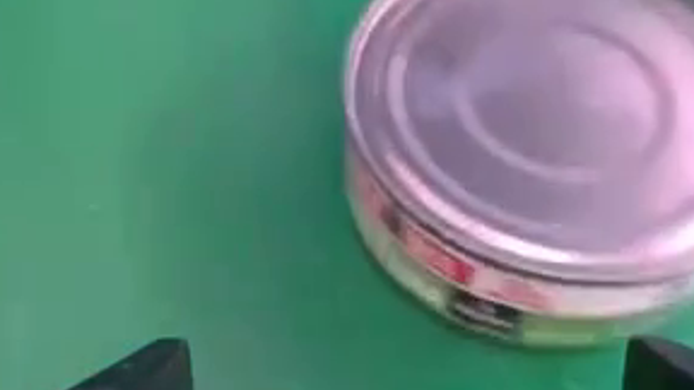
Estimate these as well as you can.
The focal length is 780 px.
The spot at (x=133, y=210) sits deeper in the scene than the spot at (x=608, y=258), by 4.4 centimeters.
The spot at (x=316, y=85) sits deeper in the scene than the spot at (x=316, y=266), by 2.9 centimeters.
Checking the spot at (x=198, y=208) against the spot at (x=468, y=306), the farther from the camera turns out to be the spot at (x=198, y=208).
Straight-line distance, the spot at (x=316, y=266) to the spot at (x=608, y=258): 6.1 centimeters.
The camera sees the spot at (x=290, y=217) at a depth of 17.1 centimeters.
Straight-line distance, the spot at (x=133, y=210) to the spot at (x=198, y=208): 1.4 centimeters.
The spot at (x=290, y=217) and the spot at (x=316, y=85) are 3.9 centimeters apart.
